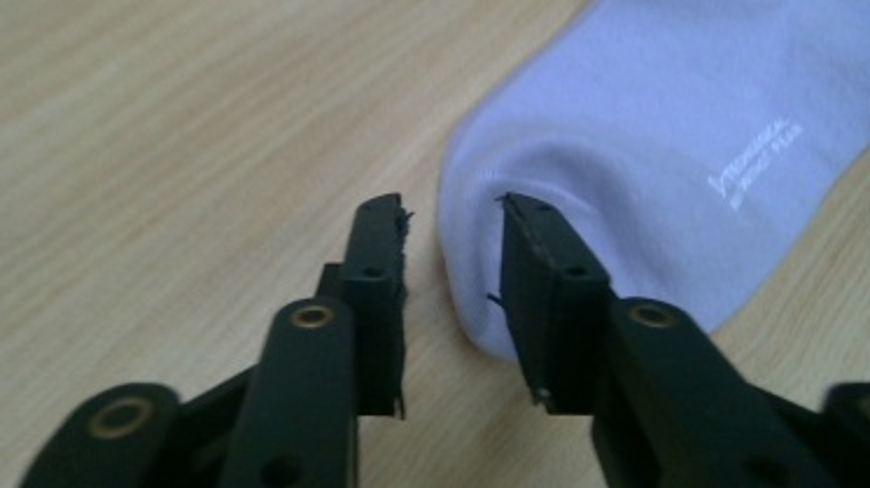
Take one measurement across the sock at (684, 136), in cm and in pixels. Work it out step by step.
Real size ≈ 8.5 cm
Edges: (571, 26), (794, 242)
Size in pixels = √((794 − 571)² + (242 − 26)²) = 310 px
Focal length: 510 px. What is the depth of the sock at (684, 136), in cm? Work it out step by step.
Depth = focal length × real size / size in pixels = 510 × 8.5 / 310 = 14.0 cm
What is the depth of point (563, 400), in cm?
7.9
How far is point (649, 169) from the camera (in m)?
0.12
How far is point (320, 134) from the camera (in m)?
0.15
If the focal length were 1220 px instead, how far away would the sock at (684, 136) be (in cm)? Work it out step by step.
Depth = focal length × real size / size in pixels = 1220 × 8.5 / 310 = 33.5 cm
